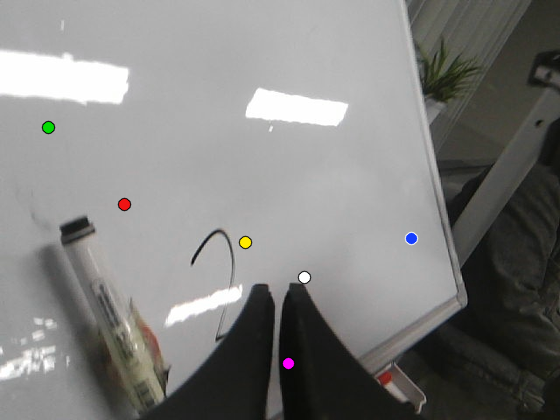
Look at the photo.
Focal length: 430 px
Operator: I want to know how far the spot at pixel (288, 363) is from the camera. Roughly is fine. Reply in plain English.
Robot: The depth of the spot at pixel (288, 363) is 97 mm.
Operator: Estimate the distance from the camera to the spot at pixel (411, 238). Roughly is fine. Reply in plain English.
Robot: The scene depth at the spot at pixel (411, 238) is 510 mm.
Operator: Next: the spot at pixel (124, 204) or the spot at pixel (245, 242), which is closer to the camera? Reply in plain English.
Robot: Of the spot at pixel (124, 204) and the spot at pixel (245, 242), nearest the camera position is the spot at pixel (124, 204).
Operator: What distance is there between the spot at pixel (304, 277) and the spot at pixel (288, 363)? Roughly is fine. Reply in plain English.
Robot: The Euclidean distance from the spot at pixel (304, 277) to the spot at pixel (288, 363) measures 257 mm.
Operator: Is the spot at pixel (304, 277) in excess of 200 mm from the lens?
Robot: yes
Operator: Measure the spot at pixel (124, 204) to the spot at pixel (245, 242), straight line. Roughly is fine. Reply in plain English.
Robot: The distance from the spot at pixel (124, 204) to the spot at pixel (245, 242) is 94 mm.
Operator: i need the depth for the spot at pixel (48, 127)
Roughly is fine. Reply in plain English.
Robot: Along the camera's viewing axis, the spot at pixel (48, 127) is 229 mm out.
